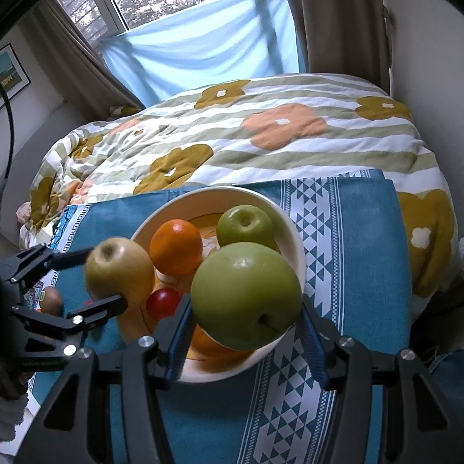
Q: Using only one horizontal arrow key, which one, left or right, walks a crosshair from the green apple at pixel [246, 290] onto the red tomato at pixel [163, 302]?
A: Left
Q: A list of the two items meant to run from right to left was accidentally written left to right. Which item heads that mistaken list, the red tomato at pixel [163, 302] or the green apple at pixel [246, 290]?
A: The red tomato
